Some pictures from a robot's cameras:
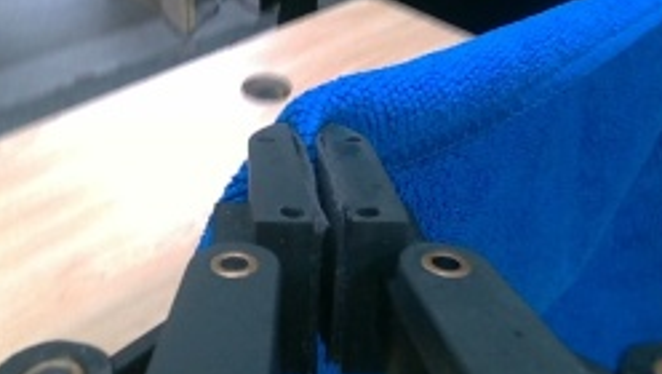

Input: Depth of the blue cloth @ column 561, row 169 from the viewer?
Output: about 185 mm
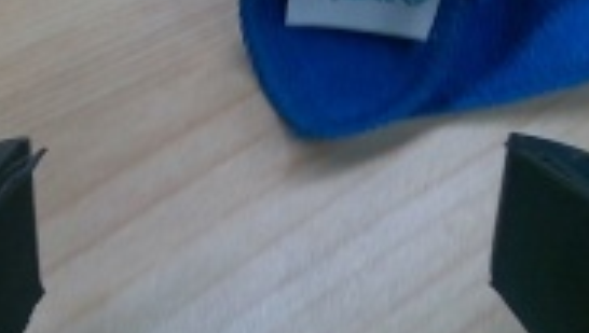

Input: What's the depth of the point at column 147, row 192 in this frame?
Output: about 141 mm
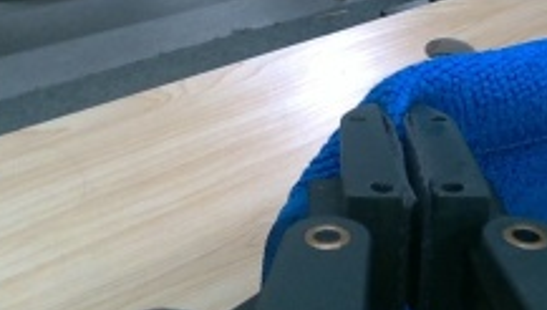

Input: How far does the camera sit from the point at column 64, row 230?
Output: about 366 mm
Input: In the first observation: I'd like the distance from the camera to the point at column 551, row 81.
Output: about 159 mm
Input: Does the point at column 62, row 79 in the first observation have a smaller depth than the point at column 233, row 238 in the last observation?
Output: no
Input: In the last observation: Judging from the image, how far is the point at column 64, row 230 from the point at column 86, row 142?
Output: about 83 mm
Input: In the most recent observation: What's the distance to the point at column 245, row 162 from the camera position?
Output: about 405 mm
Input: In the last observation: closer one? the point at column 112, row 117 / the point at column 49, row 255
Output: the point at column 49, row 255
